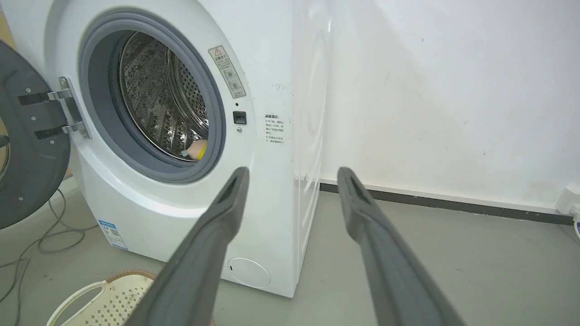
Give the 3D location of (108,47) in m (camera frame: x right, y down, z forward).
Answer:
(-0.359, -0.228, 0.433)

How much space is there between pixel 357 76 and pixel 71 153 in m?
0.850

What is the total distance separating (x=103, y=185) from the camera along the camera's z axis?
1.833 feet

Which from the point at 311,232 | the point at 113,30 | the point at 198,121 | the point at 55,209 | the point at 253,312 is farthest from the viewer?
the point at 55,209

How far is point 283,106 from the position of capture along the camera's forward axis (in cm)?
33.1

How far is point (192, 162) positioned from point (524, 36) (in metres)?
0.979

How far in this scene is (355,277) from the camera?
0.637 meters

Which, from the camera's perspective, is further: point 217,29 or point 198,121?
point 198,121

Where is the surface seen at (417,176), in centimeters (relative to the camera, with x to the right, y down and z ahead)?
(49.8, 5.8, 84.6)

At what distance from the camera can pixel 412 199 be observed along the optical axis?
0.891 metres

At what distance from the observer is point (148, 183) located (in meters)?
0.534

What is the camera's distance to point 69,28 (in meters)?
0.402

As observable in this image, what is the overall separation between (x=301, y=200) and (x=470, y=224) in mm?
730

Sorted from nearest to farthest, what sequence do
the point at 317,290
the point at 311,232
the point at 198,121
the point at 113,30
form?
the point at 113,30, the point at 317,290, the point at 198,121, the point at 311,232

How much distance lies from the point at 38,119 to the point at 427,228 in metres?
1.131

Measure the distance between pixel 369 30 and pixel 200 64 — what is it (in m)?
0.576

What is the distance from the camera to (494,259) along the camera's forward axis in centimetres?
66.6

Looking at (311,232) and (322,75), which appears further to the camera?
(311,232)

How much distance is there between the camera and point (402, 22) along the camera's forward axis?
2.146 ft

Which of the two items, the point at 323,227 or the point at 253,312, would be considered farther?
the point at 323,227

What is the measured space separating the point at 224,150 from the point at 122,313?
461 millimetres

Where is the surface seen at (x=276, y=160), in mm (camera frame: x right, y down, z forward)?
(-19, -1, 378)

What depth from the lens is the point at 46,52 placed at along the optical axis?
424 millimetres
